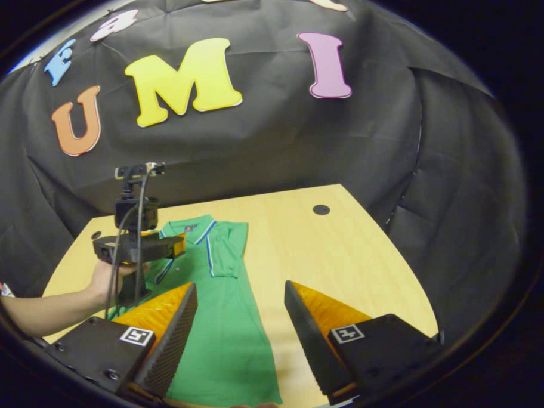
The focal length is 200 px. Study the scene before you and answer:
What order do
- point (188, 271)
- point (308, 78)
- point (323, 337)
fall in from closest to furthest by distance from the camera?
point (323, 337)
point (188, 271)
point (308, 78)

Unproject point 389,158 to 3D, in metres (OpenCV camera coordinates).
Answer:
(0.510, -0.213, 0.686)

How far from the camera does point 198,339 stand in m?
0.251

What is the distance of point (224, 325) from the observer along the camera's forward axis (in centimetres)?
28.4

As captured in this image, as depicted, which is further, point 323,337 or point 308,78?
point 308,78

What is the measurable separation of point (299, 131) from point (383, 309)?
23.86 inches

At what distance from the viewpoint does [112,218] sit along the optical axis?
0.612m

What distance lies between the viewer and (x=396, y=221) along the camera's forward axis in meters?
0.853

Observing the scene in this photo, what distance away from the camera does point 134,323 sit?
0.065m

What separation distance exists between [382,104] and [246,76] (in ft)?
1.645

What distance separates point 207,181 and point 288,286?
1.887 ft

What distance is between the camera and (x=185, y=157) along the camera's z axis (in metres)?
0.565

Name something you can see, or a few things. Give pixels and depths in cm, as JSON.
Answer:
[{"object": "shirt", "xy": [221, 340], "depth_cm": 25.4}, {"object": "table", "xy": [334, 257], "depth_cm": 43.3}]

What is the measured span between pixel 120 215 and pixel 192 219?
348 millimetres

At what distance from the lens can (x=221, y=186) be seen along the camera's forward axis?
2.166ft

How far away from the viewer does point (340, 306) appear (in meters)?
0.104

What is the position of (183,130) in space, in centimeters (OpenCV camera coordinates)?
(-26.6, -26.6, 51.4)

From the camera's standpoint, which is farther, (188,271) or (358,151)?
(358,151)
